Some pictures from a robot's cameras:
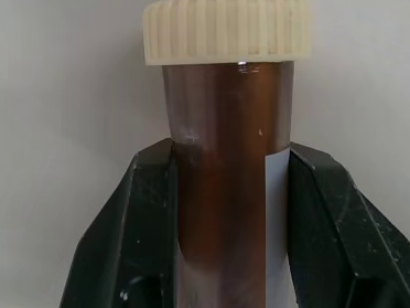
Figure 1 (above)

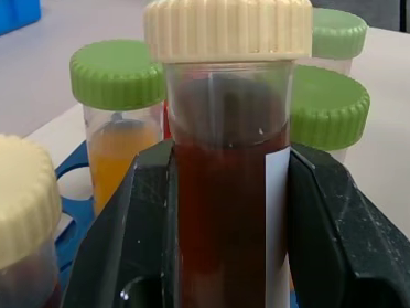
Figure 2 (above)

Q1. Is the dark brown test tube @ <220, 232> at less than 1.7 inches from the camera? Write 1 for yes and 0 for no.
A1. 0

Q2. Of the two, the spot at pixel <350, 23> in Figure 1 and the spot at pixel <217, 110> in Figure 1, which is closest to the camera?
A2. the spot at pixel <217, 110> in Figure 1

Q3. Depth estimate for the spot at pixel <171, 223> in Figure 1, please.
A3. I'd estimate 2.6 inches.

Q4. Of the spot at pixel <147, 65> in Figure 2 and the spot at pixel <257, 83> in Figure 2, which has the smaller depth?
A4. The spot at pixel <257, 83> in Figure 2, by the look of it.

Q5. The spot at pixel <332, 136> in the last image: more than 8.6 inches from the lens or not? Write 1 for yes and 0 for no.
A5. 0

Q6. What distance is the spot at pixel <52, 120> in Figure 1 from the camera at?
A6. 4.1 inches.

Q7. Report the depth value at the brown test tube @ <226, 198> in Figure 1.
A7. Roughly 3.2 inches.

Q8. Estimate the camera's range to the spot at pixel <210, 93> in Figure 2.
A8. Around 3.1 inches.

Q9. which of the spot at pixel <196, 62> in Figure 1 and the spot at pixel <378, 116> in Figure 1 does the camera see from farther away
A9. The spot at pixel <378, 116> in Figure 1 is further away.

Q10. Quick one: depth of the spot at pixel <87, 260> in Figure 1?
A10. It's roughly 2.6 inches from the lens.

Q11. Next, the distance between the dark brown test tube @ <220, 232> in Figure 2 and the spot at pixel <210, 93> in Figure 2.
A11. It comes to 1.1 inches.

